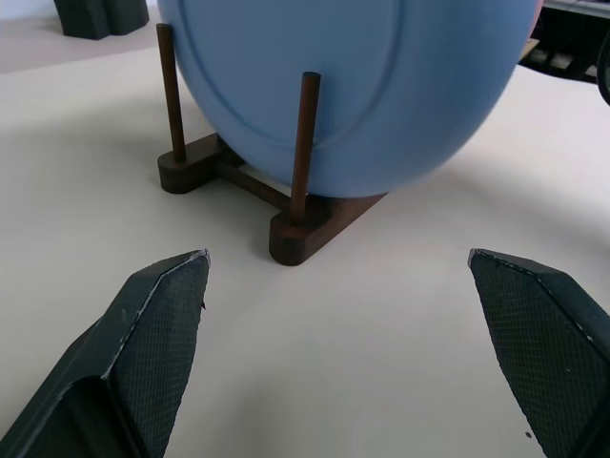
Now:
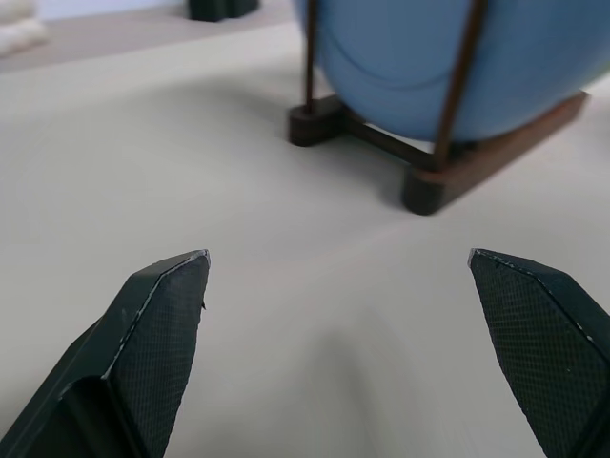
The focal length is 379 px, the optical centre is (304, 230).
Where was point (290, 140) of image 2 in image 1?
[164, 188]
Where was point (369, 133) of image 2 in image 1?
[240, 178]
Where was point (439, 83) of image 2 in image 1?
[292, 144]
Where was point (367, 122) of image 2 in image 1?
[241, 165]
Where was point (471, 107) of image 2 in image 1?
[321, 167]
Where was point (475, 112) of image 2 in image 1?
[325, 170]
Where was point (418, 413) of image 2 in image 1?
out of view
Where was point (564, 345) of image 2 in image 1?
on the gripper
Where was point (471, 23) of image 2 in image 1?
[306, 98]
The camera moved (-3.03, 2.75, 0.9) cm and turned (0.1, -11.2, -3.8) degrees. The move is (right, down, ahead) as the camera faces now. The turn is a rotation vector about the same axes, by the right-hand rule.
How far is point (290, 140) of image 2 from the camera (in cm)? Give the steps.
Same point in image 1: (164, 188)
Lens distortion: small
With the camera's turn undone = (164, 188) rotated by (-0.1, 11.2, 3.8) degrees = (246, 184)
Shift in x = 246 - 290 = -44 px
Pixels from centre = 246 - 304 = -58 px
Depth = (focal length * move right - pixels from centre * move ahead) / shift = (379 * (-3.03) - (-58) * 0.9) / (-44) = (-1148.37 - (-52.2)) / (-44) = -1096.17 / (-44) = 24.9 cm
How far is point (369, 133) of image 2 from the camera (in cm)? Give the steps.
Same point in image 1: (240, 178)
Lens distortion: small
With the camera's turn undone = (240, 178) rotated by (-0.1, 11.2, 3.8) degrees = (318, 178)
Shift in x = 318 - 369 = -51 px
Pixels from centre = 318 - 304 = 14 px
Depth = (focal length * move right - pixels from centre * move ahead) / shift = (379 * (-3.03) - 14 * 0.9) / (-51) = (-1148.37 - 12.6) / (-51) = -1160.97 / (-51) = 22.8 cm
